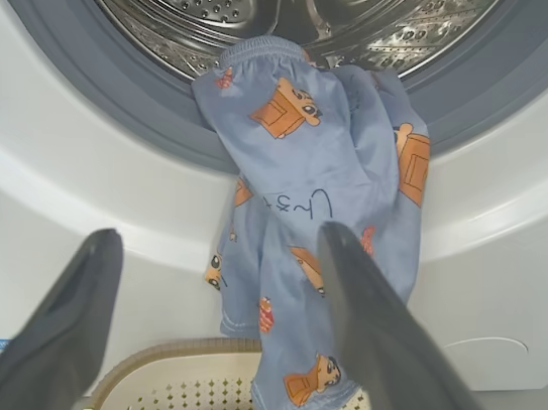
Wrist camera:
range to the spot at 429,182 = 33.6 centimeters
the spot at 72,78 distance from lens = 24.8 centimeters
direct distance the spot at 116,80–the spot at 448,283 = 28.0 centimeters
